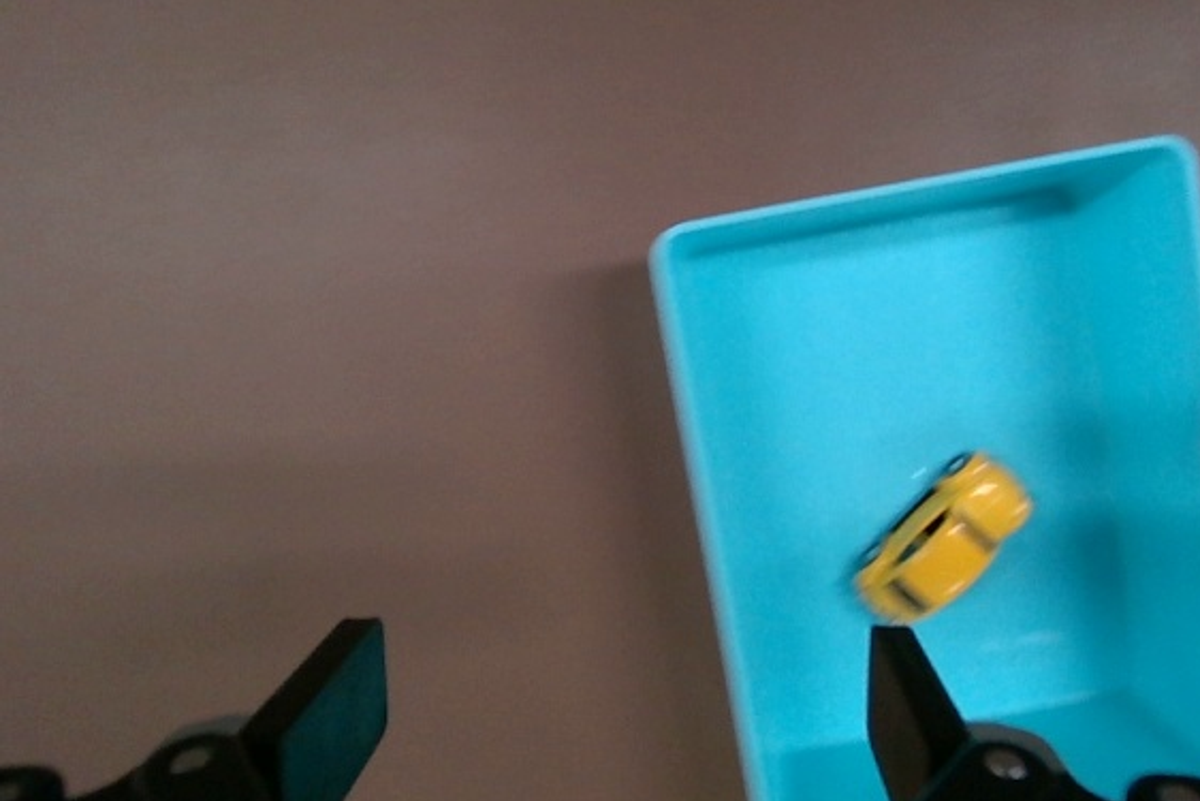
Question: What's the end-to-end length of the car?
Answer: 10.4 cm end to end.

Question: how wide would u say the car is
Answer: Around 4.9 cm across.

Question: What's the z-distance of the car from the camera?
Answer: I'd estimate 43.0 cm.

